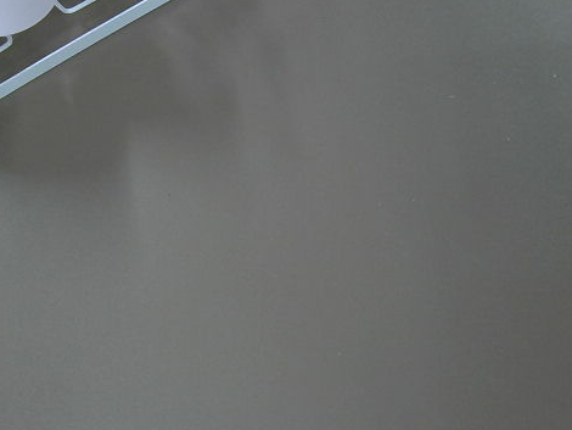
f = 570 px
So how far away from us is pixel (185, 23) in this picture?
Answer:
0.422 meters.
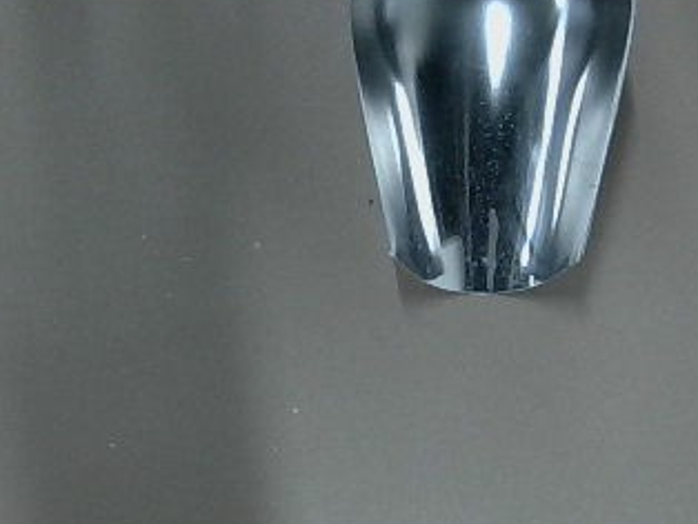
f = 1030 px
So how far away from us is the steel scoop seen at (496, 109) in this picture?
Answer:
0.357 meters.
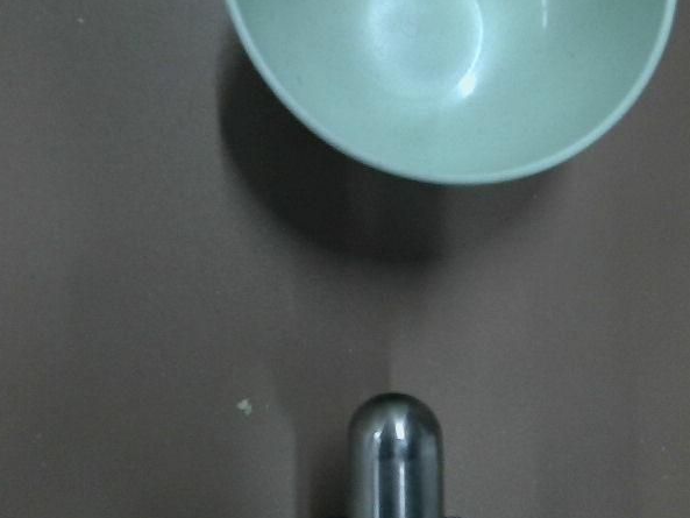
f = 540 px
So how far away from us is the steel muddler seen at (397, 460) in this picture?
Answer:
0.140 meters.
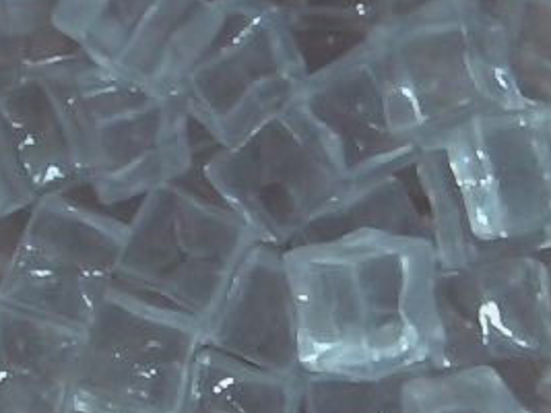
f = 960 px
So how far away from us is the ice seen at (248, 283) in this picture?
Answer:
0.205 meters.
